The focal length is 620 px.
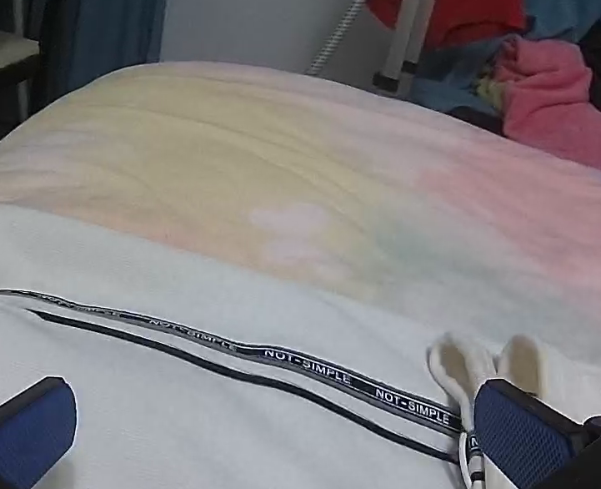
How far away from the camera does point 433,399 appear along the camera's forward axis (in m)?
0.303

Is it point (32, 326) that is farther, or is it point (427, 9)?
point (427, 9)

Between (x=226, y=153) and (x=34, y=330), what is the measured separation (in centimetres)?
28.1

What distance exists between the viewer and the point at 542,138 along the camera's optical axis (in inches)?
52.32

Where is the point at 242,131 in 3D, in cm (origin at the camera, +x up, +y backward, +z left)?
(10.0, -54.9, 5.2)

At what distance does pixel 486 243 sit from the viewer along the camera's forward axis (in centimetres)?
51.1

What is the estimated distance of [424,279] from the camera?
0.438 metres

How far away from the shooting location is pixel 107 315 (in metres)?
0.296

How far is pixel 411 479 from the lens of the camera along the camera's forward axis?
0.258 meters

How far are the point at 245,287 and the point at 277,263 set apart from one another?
0.228 ft

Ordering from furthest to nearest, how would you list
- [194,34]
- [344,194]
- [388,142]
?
[194,34] > [388,142] > [344,194]

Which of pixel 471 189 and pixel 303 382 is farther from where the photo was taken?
pixel 471 189

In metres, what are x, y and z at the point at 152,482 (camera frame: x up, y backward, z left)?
(-0.091, -0.221, 0.056)

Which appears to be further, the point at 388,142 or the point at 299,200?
the point at 388,142

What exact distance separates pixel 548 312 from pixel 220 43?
162.0 cm

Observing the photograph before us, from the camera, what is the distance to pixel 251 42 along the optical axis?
6.039ft

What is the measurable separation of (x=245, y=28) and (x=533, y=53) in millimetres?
863

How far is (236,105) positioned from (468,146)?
247mm

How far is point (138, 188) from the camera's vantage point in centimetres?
44.7

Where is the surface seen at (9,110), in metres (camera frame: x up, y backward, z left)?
(0.438, -1.855, 0.950)

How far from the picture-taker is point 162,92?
23.22 inches

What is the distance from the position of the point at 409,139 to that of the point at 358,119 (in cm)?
5.6

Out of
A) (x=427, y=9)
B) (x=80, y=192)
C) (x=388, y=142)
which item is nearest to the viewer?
(x=80, y=192)
